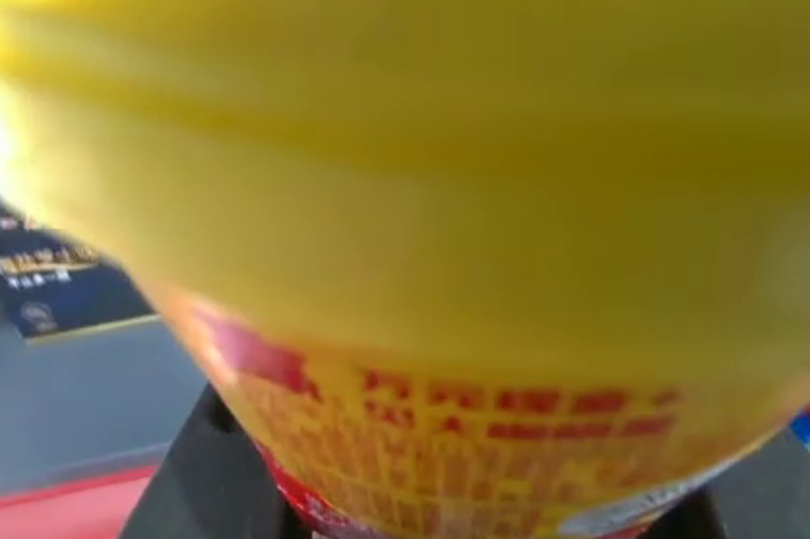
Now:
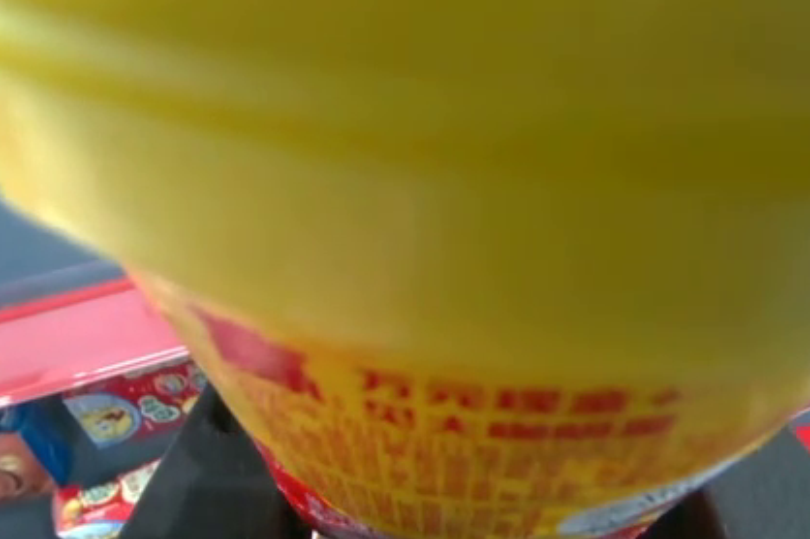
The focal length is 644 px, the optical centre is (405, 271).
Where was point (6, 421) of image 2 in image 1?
hidden
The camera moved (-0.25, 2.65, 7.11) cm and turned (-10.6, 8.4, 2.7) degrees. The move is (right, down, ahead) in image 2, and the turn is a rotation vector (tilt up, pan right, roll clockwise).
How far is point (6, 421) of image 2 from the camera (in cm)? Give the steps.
Match in image 1: hidden, so can't triangulate
Estimated depth ≈ 56.6 cm
